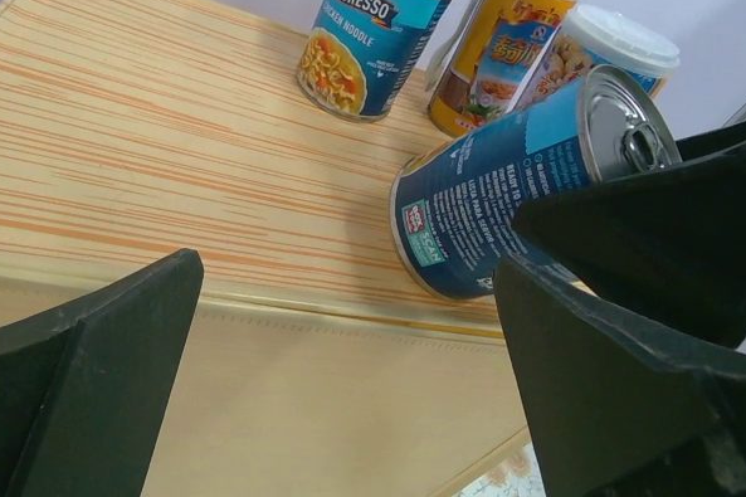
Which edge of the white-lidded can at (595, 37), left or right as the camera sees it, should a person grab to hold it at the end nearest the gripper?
left
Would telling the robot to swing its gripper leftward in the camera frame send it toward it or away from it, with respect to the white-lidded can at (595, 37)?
away from it
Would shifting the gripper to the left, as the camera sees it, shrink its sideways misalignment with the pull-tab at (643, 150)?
no
